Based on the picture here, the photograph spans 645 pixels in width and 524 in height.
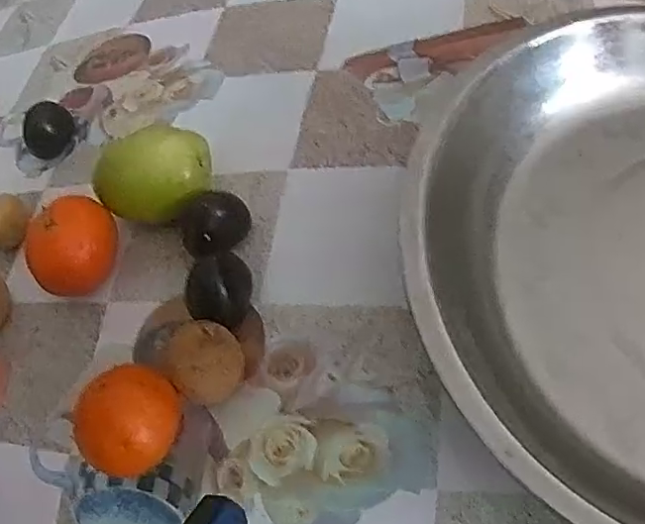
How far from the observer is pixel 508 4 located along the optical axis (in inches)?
11.05

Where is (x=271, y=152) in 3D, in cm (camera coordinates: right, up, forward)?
(-2.3, 4.7, 25.7)

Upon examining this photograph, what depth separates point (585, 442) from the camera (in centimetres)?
16.2

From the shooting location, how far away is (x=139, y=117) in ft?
0.963

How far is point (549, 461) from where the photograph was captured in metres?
0.142

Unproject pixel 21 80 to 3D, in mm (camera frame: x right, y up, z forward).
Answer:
(-201, 119, 350)

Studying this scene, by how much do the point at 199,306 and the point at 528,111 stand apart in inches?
5.60

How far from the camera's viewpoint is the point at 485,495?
16.5cm

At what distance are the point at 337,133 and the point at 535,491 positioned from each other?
0.559 feet

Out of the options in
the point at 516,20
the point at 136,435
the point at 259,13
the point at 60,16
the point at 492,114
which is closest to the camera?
the point at 136,435

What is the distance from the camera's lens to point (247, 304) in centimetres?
20.8

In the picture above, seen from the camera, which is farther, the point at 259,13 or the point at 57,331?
the point at 259,13

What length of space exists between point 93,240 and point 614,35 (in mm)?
222

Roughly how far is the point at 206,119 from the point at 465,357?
17.9cm

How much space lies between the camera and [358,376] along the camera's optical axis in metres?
0.194

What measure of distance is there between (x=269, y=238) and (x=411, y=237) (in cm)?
7.1

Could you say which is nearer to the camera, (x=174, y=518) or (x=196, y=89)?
(x=174, y=518)

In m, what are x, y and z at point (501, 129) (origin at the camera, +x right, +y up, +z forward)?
(0.065, 0.051, 0.218)

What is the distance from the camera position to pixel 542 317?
0.619 feet

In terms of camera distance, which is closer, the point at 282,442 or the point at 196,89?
the point at 282,442

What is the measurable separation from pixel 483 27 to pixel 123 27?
0.709 feet

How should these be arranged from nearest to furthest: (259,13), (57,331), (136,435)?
(136,435), (57,331), (259,13)

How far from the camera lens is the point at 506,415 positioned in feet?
0.495
